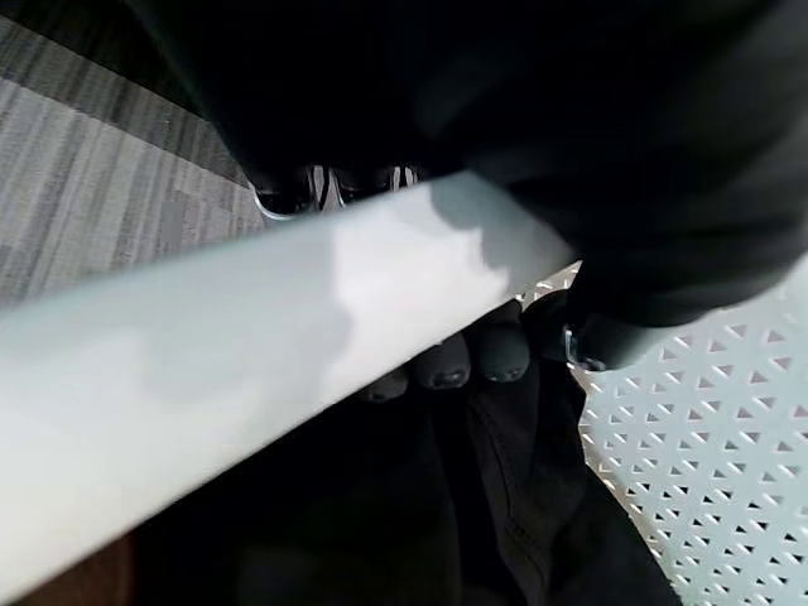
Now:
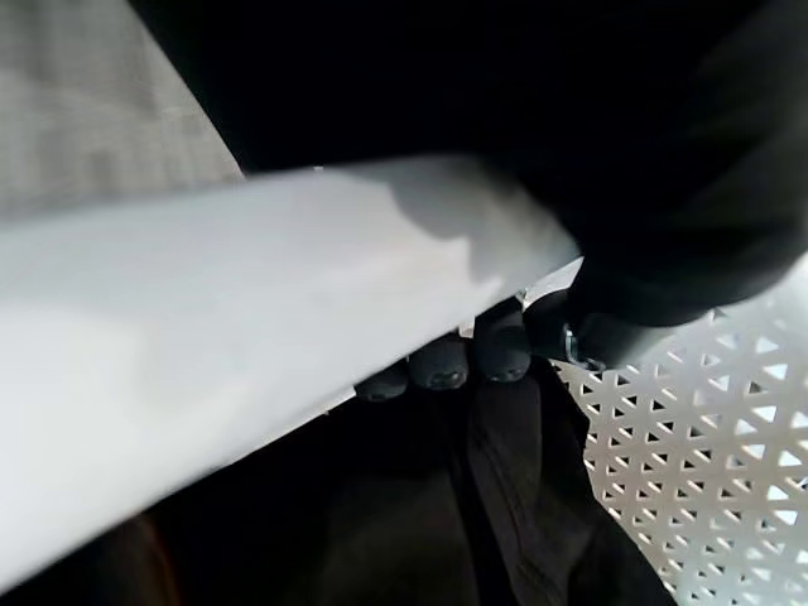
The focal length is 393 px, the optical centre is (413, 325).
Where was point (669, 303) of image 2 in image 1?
on the gripper
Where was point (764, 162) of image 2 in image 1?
on the gripper
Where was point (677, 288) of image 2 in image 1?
on the gripper
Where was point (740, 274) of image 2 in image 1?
on the gripper
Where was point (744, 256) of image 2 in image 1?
on the gripper
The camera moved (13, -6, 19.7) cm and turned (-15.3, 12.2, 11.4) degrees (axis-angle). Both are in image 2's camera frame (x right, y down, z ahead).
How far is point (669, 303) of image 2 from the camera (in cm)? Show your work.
Match in image 1: it moves with the camera, so can't triangulate
Depth by eye: about 7.3 cm
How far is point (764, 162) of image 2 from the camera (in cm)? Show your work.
Match in image 1: it moves with the camera, so can't triangulate
Depth by eye: about 5.3 cm
